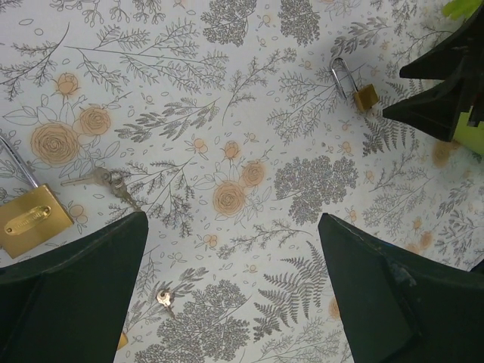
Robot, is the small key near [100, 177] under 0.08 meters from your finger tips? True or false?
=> False
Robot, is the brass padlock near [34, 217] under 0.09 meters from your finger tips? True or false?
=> False
